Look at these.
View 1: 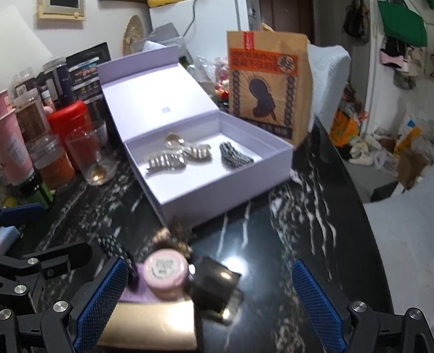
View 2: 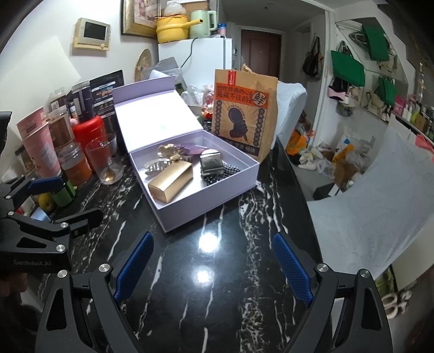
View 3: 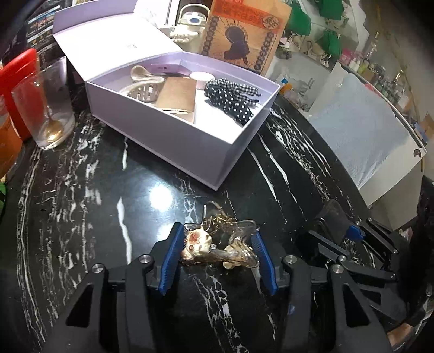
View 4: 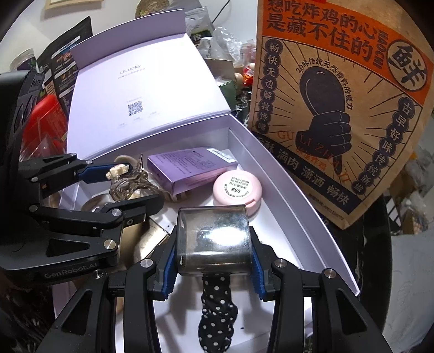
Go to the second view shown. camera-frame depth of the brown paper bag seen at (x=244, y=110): 37.0 centimeters
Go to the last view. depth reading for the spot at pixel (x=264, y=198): 17.1 centimeters
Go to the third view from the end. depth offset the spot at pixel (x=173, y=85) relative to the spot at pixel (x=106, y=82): 12.6 centimeters
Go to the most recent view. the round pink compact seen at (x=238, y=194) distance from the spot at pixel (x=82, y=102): 25.7 centimeters
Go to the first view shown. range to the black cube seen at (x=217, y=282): 19.0 centimeters
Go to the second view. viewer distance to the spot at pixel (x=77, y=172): 33.1 centimeters
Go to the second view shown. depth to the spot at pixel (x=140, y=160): 40.0 centimeters
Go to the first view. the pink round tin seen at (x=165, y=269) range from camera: 20.4 centimeters
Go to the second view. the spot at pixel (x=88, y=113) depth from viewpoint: 33.4 centimeters
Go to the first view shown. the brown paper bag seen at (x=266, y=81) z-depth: 39.1 centimeters
